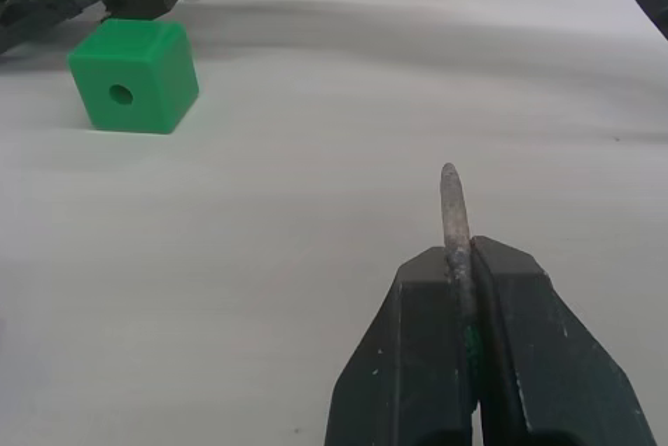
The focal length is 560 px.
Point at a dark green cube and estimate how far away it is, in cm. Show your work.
Position in the image: (132, 68)
Opposite edges: (73, 76), (195, 76)
Size in pixels = 195 - 73 = 122 px
True size: about 3.9 cm
Distance from the camera = focal length * true size / size in pixels = 560 * 3.9 / 122 = 17.9 cm
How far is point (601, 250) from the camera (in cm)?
15.3
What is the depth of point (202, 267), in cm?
14.3
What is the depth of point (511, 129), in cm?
20.1
